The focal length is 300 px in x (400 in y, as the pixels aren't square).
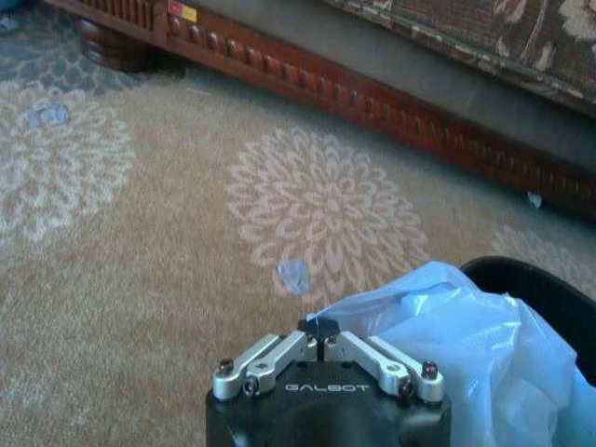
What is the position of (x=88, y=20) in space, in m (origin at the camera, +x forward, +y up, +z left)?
(0.628, 0.323, 0.446)

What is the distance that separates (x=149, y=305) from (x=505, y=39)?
0.673 metres

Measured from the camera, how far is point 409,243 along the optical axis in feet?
2.156

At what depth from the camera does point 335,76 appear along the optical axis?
2.185 feet

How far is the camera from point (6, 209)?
1.371 feet

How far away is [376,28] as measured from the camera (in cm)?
62.0

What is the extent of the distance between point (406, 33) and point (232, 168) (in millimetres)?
384

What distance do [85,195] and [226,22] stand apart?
363 mm

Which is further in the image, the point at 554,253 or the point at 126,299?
the point at 554,253

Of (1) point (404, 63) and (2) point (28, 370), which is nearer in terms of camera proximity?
(2) point (28, 370)

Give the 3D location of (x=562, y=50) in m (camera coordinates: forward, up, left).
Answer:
(0.550, 0.240, -0.473)

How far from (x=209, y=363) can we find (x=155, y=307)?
0.094 metres

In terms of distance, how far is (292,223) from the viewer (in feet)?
1.909

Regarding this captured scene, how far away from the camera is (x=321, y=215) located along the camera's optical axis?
2.030ft

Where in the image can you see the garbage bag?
(447, 344)

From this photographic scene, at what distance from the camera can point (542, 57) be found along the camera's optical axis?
0.553 metres

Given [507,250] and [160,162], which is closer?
[160,162]

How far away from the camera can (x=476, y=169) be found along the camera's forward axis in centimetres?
77.0
